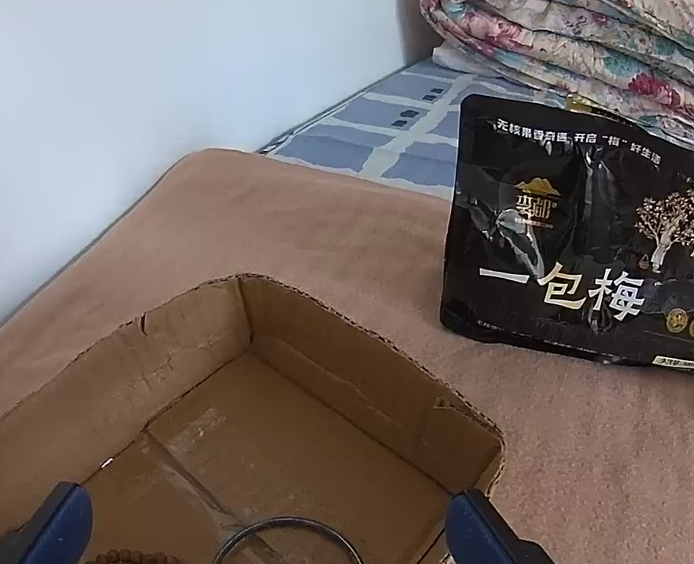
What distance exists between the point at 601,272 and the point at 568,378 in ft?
0.228

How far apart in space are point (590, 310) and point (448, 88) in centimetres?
64.0

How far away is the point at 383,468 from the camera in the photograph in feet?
0.708

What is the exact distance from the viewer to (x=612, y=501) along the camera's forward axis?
20.2 cm

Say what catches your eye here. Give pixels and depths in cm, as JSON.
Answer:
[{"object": "black snack bag", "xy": [608, 238], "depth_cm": 23.8}, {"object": "folded floral quilt", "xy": [593, 28], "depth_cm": 71.2}, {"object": "open cardboard box", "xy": [336, 328], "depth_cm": 21.7}]

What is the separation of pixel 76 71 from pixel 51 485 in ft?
1.064

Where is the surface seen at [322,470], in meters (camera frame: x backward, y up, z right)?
(-0.213, -0.091, -0.010)

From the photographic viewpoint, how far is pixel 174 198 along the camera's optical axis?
0.411m

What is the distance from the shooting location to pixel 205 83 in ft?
1.504

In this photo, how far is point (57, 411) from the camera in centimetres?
18.3

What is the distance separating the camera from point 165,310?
0.219m

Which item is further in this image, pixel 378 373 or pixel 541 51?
pixel 541 51

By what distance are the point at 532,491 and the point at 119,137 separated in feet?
1.395

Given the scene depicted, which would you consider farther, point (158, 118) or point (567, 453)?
point (158, 118)

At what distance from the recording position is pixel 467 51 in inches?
33.58

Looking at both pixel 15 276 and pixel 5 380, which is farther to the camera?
pixel 15 276

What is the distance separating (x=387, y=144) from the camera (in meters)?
0.564

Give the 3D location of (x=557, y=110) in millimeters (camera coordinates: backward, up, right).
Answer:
(-214, 91, 111)
